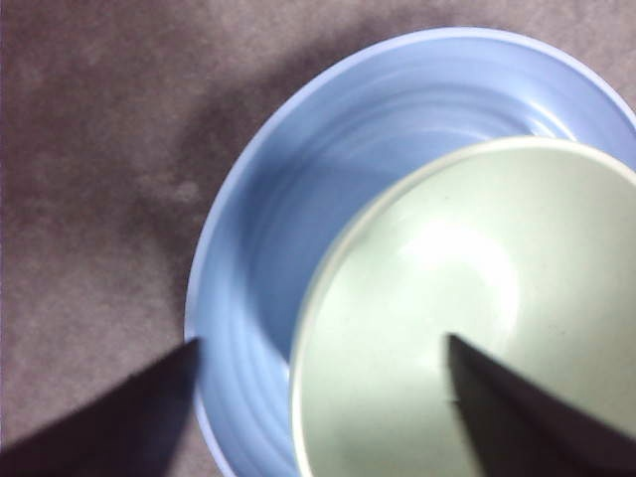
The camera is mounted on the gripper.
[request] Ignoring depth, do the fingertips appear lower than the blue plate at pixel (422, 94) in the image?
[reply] Yes
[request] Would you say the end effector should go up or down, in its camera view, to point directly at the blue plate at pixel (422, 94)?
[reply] Up
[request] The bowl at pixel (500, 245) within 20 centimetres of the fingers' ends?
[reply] Yes
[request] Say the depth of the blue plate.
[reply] Approximately 16.7 centimetres
